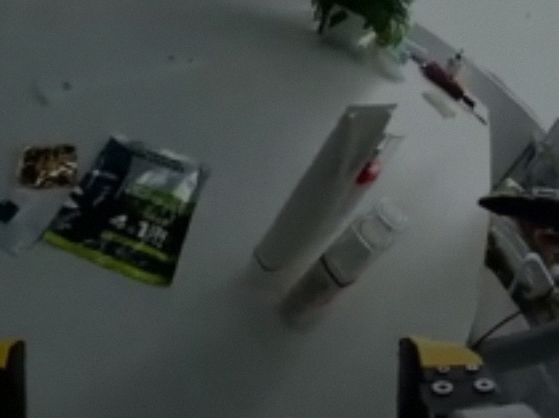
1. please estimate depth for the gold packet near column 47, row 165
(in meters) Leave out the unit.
0.274
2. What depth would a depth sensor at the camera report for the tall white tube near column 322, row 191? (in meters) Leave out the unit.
0.210
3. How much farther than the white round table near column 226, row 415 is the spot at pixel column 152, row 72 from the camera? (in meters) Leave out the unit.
0.244
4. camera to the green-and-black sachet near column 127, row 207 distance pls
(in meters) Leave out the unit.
0.287
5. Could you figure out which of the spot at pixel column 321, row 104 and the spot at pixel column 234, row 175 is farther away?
spot at pixel column 321, row 104
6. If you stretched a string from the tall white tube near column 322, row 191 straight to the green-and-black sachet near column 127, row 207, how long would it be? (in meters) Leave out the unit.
0.183
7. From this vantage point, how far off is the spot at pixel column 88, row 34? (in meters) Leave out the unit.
0.472
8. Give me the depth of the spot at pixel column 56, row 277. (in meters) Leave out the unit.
0.219
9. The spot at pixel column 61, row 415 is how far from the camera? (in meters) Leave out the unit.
0.159
